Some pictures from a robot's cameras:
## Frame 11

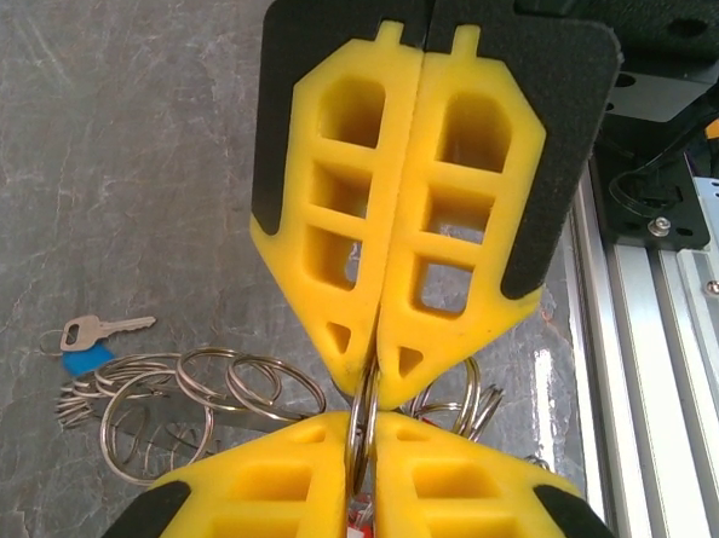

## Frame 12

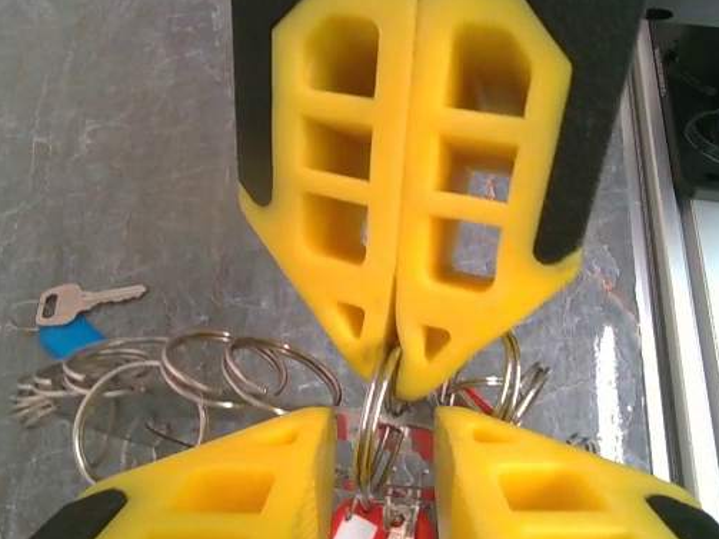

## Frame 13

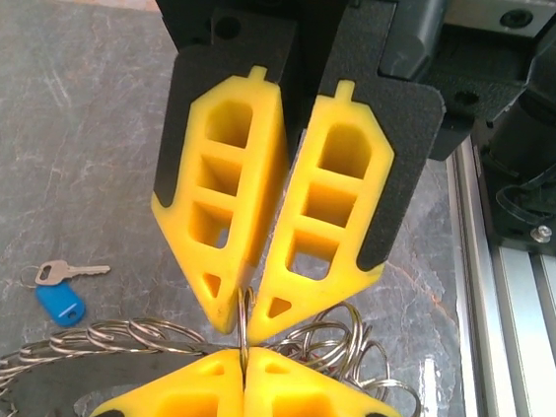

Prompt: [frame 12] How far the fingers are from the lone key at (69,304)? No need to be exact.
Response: ~25 cm

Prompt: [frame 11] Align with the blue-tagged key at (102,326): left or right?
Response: Left

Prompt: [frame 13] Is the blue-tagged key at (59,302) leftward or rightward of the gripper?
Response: Left

